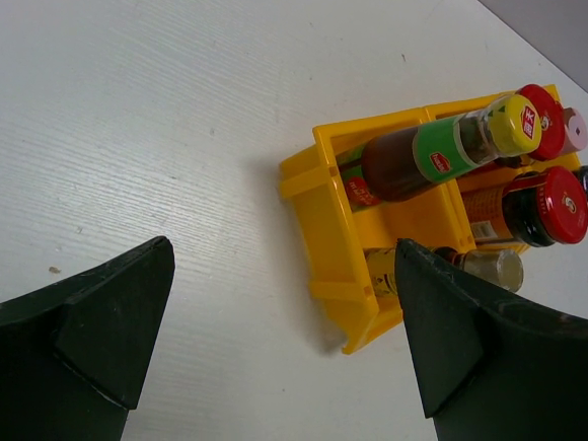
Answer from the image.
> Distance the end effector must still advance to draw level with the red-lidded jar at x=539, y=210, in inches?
4.5 inches.
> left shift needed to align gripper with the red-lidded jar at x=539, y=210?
No.
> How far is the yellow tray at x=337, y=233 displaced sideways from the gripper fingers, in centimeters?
3.5 centimeters to the right.
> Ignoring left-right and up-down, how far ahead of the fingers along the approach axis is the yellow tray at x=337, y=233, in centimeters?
8.8 centimeters.
